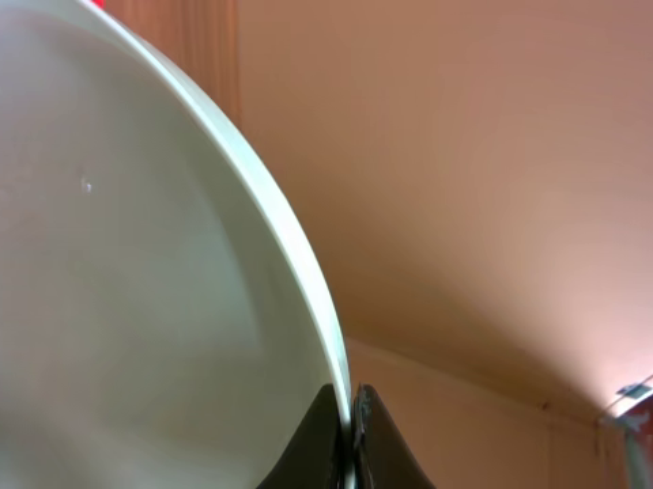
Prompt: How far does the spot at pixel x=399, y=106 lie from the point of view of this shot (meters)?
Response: Roughly 0.484 m.

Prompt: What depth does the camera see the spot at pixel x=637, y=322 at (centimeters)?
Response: Roughly 52.6 cm.

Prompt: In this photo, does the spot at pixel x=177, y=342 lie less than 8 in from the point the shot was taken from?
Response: Yes.

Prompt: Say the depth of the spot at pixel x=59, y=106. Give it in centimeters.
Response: Roughly 11.8 cm.

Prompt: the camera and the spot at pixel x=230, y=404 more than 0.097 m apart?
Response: Yes.

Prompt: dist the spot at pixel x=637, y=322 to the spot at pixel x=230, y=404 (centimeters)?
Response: Roughly 57.3 cm.

